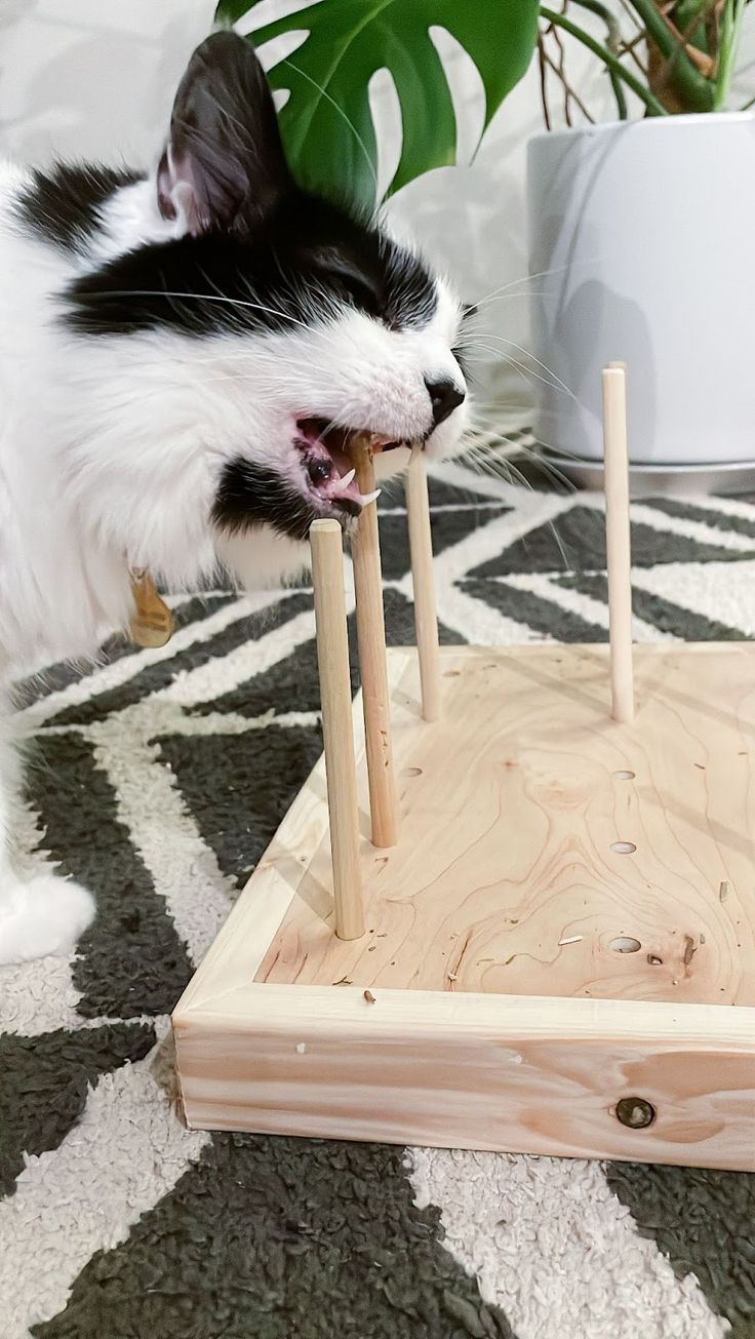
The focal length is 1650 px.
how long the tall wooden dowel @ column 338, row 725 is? 0.133 m
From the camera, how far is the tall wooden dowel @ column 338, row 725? 0.529 m
